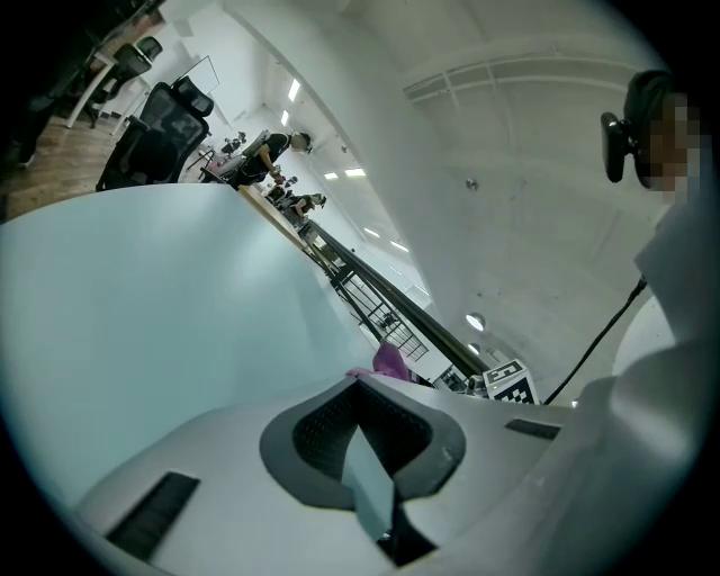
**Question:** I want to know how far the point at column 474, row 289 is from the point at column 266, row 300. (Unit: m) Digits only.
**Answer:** 5.011

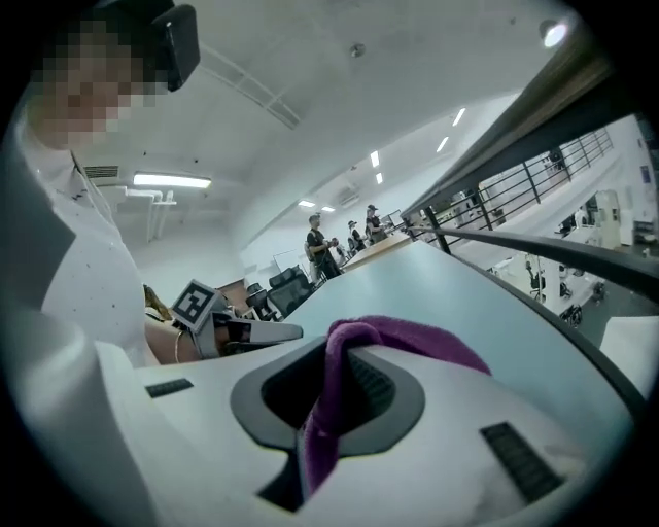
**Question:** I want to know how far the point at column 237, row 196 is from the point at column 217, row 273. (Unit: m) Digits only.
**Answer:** 1.998

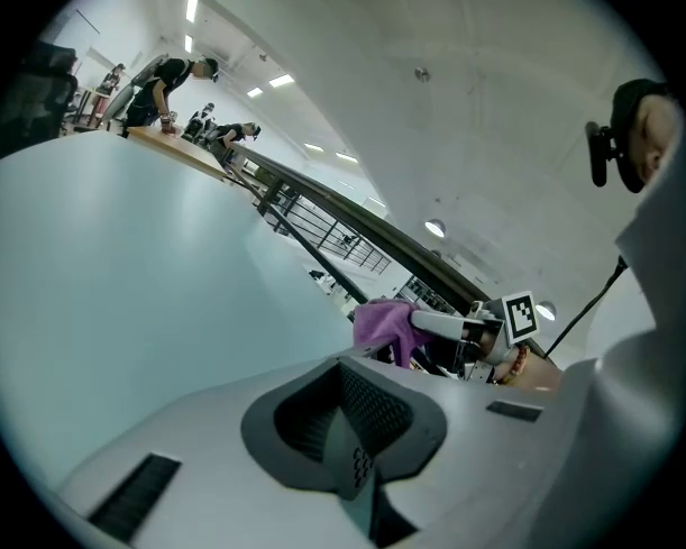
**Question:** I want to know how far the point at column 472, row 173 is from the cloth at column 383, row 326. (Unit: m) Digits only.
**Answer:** 3.928

